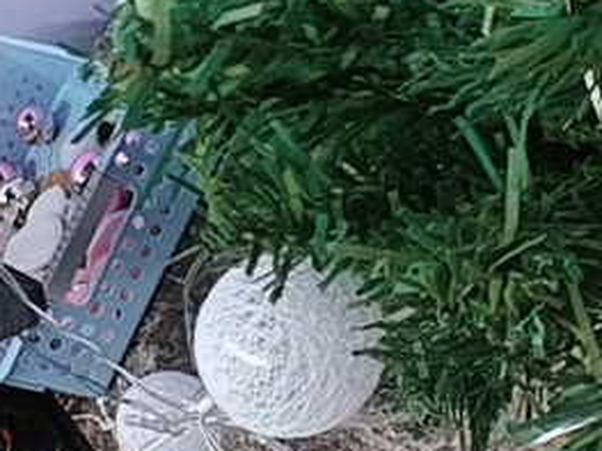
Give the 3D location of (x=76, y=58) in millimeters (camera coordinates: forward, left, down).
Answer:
(541, 162, -119)

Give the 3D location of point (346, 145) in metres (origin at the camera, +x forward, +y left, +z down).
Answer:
(0.136, -0.008, -0.014)

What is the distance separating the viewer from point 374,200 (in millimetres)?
137

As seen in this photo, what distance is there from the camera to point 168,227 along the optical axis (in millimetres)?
486

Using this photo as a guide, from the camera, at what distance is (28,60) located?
0.63 m

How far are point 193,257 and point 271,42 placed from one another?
370mm

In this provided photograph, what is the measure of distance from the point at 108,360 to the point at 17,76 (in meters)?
0.30

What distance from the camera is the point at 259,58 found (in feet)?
0.41

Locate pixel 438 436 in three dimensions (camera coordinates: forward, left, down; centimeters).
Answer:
(33.5, -6.0, 9.3)

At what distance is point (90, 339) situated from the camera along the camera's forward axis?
1.536 feet

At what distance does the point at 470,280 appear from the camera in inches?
4.28

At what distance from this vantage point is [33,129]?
25.46 inches

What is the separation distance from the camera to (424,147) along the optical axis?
0.13 metres

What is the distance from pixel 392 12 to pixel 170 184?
0.37 meters

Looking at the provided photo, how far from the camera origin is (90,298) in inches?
18.04
